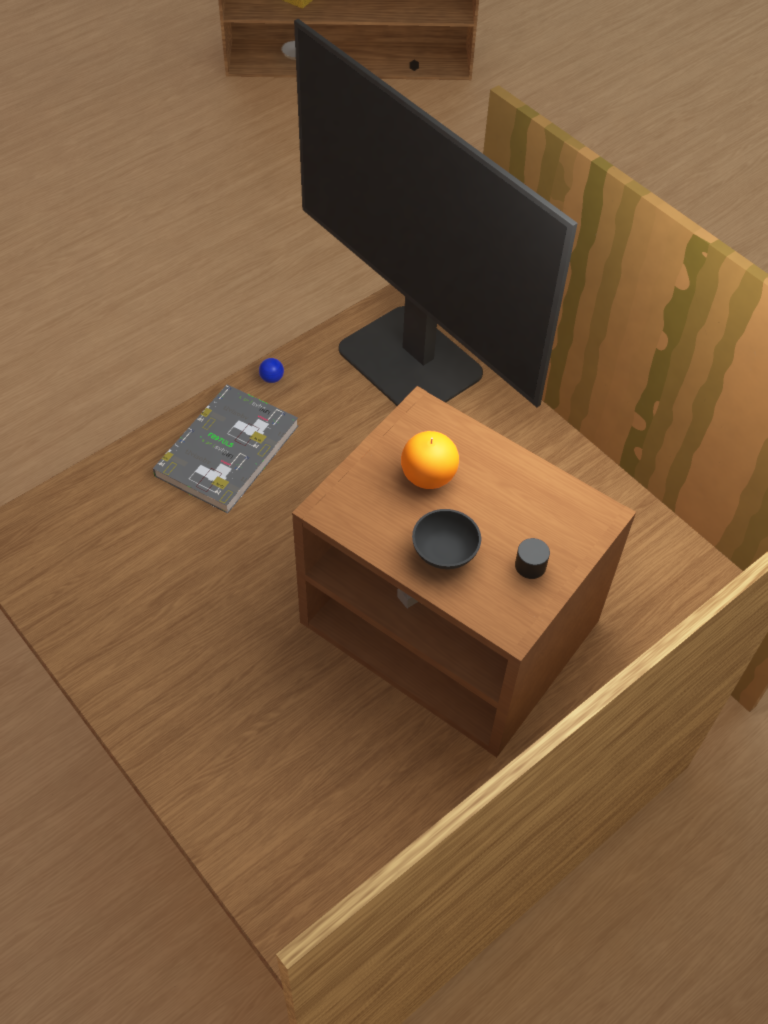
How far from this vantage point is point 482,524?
1499 millimetres

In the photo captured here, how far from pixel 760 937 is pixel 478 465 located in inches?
45.01

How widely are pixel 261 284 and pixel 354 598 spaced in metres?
1.65

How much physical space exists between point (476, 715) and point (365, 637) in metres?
0.20

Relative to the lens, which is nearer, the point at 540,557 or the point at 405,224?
the point at 540,557

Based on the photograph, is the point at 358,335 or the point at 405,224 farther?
the point at 358,335

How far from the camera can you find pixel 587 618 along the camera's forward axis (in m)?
1.64

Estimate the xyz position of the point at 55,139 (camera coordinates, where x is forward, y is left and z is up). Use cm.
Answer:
(336.6, 94.6, 107.3)

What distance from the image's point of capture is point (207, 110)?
136.21 inches

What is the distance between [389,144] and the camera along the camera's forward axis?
1725mm

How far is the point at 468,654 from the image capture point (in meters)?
1.54

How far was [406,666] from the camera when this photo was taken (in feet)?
5.50

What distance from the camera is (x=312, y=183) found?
196.4 centimetres

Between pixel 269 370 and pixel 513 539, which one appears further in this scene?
pixel 269 370

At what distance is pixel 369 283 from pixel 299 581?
5.200 ft

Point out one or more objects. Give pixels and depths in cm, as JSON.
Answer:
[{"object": "ball", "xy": [271, 370], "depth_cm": 196.9}, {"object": "cylinder", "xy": [532, 558], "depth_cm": 143.0}]

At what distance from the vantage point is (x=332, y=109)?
1.79 meters

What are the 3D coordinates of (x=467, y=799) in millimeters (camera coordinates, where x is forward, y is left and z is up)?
(1341, -96, -330)
